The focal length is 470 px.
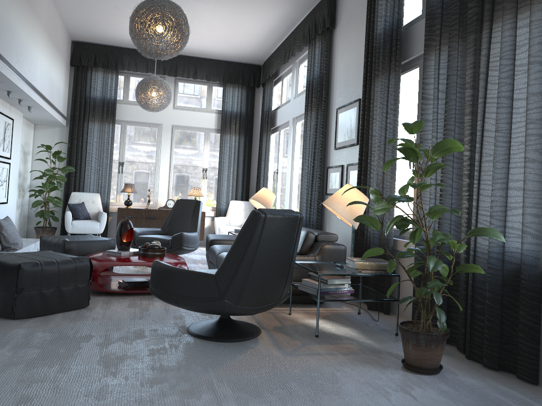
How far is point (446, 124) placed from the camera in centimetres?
310

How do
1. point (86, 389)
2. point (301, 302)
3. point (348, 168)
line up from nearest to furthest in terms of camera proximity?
point (86, 389)
point (301, 302)
point (348, 168)

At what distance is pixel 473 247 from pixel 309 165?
3190mm

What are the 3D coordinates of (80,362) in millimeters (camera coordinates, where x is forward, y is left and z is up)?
(2347, 955, -893)

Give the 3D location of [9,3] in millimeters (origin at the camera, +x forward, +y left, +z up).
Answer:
(4325, 2414, 1669)

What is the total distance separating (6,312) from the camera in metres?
3.04

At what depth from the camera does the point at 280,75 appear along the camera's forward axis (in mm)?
7755

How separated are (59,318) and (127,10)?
456cm

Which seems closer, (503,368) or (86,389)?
(86,389)

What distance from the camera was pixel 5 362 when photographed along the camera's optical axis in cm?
229

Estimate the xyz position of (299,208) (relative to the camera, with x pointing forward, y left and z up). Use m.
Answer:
(5.94, -0.37, -0.31)

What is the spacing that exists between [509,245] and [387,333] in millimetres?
1063

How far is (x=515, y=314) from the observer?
253 centimetres

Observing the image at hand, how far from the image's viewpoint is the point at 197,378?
2229 millimetres

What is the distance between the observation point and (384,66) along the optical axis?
4007 mm

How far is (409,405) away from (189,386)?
3.20 feet

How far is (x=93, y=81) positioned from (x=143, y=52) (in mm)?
4196

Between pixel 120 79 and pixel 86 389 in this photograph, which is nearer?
pixel 86 389

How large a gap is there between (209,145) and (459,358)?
628 cm

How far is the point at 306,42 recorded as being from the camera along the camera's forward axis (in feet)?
19.8

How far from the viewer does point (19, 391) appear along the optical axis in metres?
1.98

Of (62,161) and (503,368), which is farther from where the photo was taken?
(62,161)

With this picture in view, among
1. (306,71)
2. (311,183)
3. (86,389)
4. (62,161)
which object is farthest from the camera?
(62,161)
